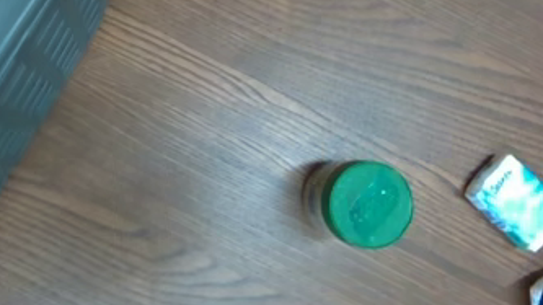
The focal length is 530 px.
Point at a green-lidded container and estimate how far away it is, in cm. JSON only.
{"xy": [356, 191], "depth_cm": 39.5}
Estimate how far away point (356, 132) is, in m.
0.487
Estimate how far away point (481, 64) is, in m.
0.504
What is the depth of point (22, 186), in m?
0.458
